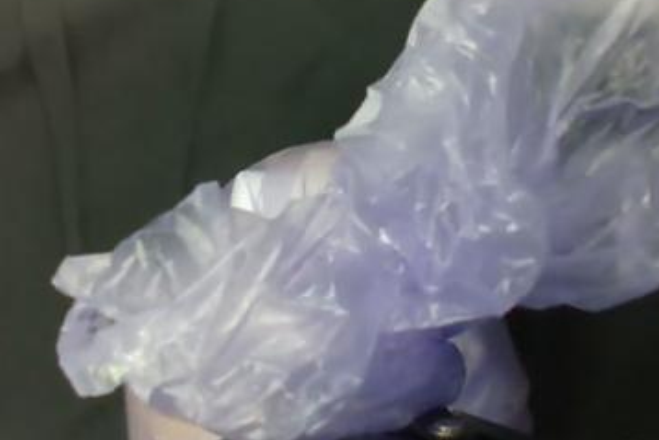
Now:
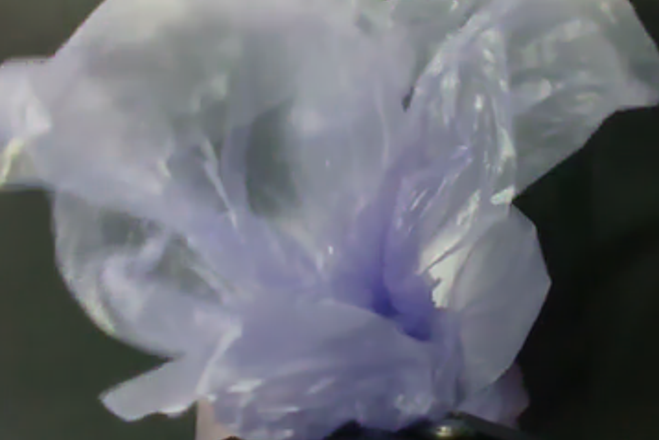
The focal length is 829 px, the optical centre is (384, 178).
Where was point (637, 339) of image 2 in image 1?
[620, 389]
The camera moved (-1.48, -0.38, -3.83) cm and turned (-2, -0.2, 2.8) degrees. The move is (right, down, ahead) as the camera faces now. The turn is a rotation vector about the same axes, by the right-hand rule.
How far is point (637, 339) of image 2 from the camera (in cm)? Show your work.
Same point in image 1: (620, 389)
Lens distortion: small
With the camera's turn undone = (620, 389) rotated by (2, 0.2, -2.8) degrees = (630, 347)
Disparity in y = 347 - 339 = 8 px, too small to triangulate
Estimated depth ≈ 46.7 cm
